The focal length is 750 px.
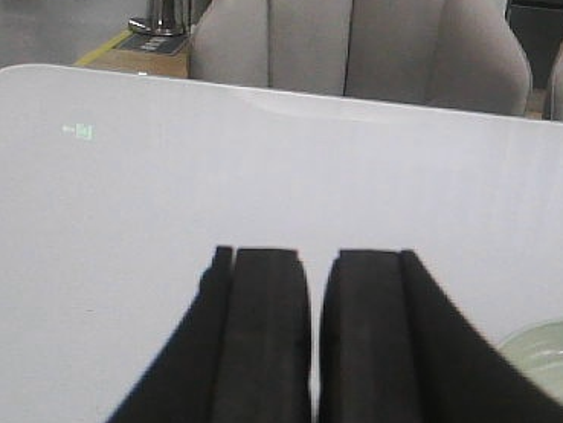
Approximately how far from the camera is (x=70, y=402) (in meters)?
0.388

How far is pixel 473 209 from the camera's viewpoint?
62.1 centimetres

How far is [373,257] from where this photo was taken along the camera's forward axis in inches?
4.48

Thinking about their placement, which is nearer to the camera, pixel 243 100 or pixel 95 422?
pixel 95 422

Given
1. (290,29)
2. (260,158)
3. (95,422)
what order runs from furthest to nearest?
(290,29) → (260,158) → (95,422)

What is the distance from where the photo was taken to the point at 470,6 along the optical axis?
3.434ft

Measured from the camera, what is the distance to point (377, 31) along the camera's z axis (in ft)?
3.616

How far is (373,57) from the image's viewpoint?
1.111 m

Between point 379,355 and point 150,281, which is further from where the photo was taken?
point 150,281

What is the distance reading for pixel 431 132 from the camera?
78.4 cm

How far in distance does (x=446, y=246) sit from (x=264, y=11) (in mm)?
609

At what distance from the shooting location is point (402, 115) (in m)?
0.828

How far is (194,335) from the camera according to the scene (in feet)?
0.308

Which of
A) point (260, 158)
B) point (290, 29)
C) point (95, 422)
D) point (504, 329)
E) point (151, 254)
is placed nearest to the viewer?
point (95, 422)

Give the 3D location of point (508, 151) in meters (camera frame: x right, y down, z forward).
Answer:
(0.232, -0.060, 0.753)

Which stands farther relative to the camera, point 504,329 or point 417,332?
point 504,329

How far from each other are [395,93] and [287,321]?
41.11 inches

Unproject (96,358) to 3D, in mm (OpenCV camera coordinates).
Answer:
(-98, 77, 420)

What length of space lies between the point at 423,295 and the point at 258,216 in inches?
18.94

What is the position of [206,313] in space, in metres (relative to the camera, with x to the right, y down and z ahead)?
(-0.010, 0.013, 0.099)

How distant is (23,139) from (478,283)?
0.410 meters

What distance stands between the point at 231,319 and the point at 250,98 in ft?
2.462

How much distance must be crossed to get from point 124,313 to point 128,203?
144mm
